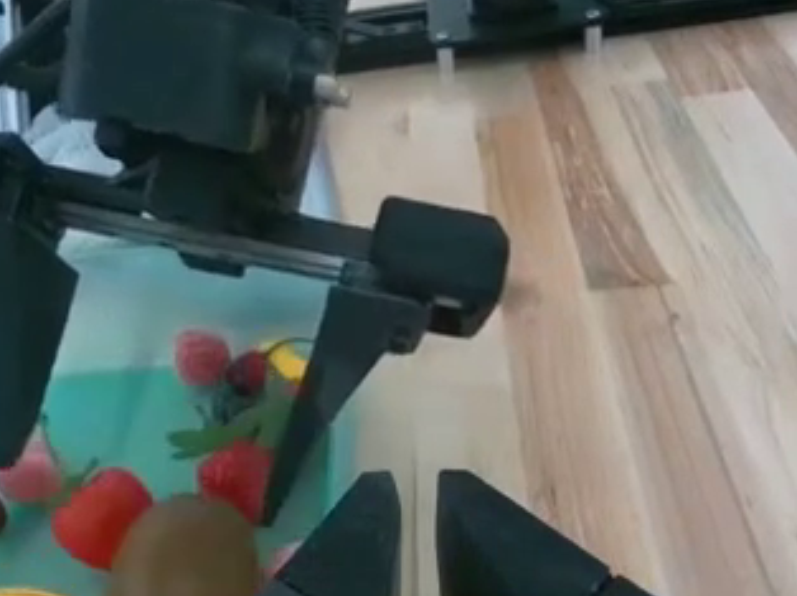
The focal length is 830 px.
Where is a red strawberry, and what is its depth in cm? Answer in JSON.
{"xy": [107, 505], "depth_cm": 31.8}
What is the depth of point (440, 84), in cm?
60.2
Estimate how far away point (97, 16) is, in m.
0.196
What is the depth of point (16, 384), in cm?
25.4
